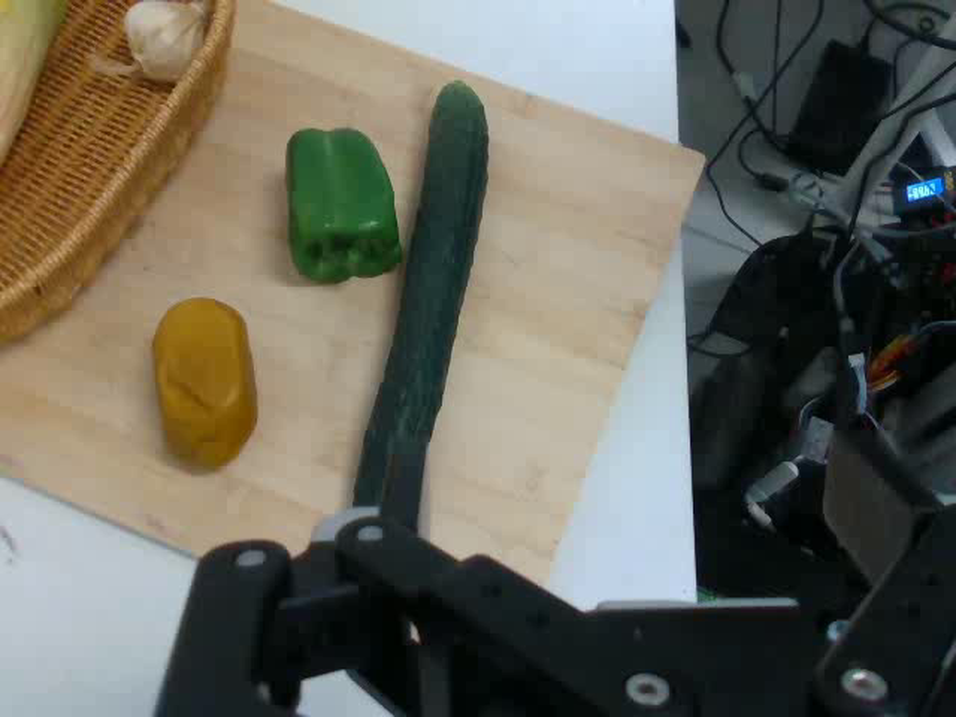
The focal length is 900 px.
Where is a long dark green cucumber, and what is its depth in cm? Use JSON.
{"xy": [399, 429], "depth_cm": 48.5}
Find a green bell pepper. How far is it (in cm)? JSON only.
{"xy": [344, 223], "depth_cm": 49.9}
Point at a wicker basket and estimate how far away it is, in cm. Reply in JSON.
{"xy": [100, 142], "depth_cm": 57.9}
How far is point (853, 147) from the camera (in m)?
1.290
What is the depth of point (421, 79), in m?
0.615
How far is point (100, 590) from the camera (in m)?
0.485
